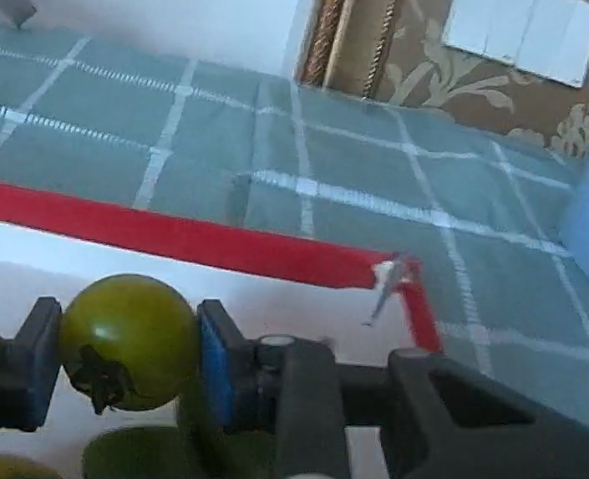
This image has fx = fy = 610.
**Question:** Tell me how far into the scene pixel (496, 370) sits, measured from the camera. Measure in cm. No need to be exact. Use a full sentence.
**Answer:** Pixel (496, 370) appears at a camera distance of 29cm.

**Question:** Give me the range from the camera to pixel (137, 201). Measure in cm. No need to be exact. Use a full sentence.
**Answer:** Looking through the camera, pixel (137, 201) is about 31cm away.

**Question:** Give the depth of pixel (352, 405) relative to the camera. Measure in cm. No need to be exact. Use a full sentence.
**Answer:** The depth of pixel (352, 405) is 10cm.

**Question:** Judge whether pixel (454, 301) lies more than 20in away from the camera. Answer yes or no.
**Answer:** No

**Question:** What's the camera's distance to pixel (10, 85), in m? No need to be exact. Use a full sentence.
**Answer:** Looking through the camera, pixel (10, 85) is about 0.38m away.

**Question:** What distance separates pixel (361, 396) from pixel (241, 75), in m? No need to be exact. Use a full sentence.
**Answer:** Pixel (361, 396) and pixel (241, 75) are 0.45m apart.

